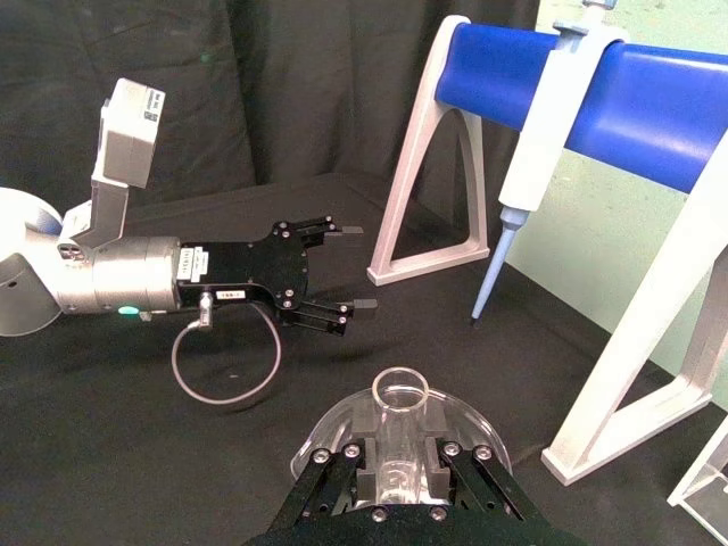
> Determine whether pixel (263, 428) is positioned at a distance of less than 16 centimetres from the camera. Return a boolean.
False
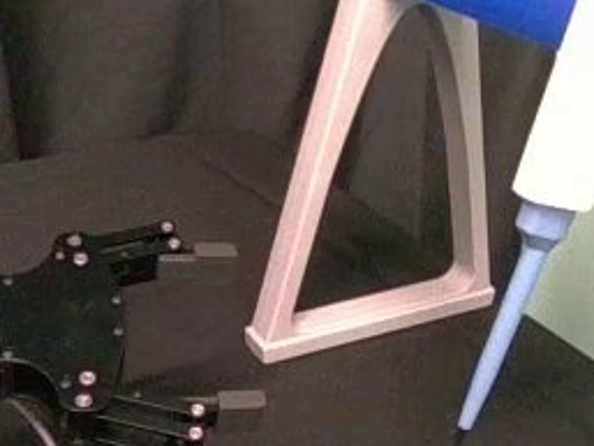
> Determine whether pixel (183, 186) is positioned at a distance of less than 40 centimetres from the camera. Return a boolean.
False
